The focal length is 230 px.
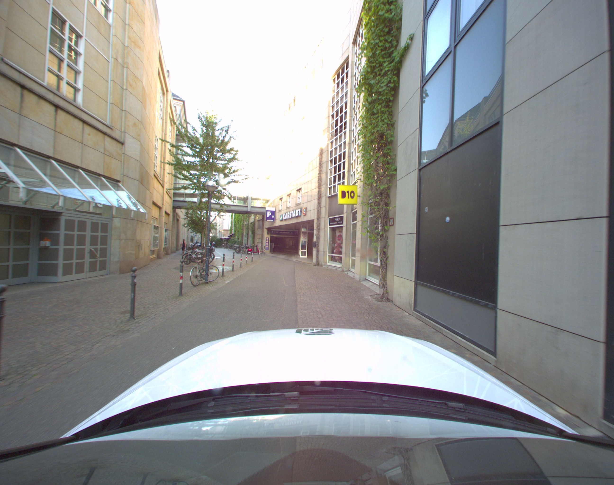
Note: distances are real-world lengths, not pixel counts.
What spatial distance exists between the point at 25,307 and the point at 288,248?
100 feet

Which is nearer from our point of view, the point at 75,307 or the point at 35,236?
the point at 75,307

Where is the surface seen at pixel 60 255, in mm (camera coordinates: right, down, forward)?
(-8307, 462, 7602)

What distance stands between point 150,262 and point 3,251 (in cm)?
703

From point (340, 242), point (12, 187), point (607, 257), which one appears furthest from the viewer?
point (340, 242)

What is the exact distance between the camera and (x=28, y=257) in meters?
7.48

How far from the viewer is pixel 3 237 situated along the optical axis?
7.40m

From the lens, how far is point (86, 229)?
8.46 m

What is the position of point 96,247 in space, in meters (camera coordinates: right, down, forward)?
(-8.38, 0.26, 8.95)

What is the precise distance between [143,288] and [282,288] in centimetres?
440

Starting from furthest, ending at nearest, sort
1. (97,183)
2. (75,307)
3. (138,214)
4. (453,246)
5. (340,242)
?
(340,242), (138,214), (97,183), (75,307), (453,246)

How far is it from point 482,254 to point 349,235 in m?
9.46

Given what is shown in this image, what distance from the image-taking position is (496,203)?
2.81m

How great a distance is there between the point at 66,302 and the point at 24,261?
12.9 feet

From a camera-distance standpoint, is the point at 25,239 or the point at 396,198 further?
the point at 25,239

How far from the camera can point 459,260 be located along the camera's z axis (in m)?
3.54

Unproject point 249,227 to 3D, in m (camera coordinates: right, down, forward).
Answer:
(-10.34, -2.23, 38.41)

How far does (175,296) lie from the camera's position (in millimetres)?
6638

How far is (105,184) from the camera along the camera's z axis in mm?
8757

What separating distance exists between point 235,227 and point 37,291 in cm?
4742

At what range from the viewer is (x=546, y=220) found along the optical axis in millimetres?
2284

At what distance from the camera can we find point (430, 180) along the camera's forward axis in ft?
14.4
